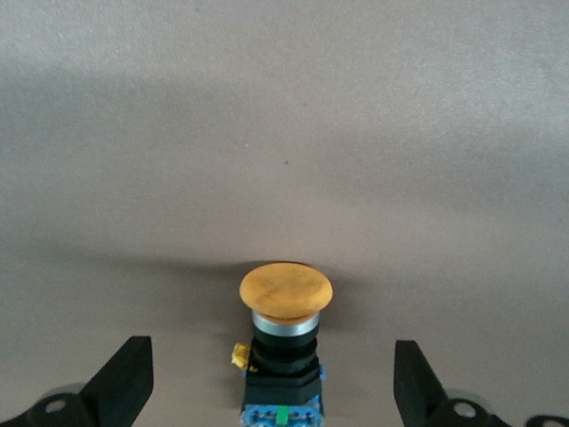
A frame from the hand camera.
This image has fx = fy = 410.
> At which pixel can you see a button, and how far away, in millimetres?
<283, 362>, 175 mm
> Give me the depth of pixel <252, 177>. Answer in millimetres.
180 mm
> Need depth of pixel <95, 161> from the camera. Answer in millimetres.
180 mm
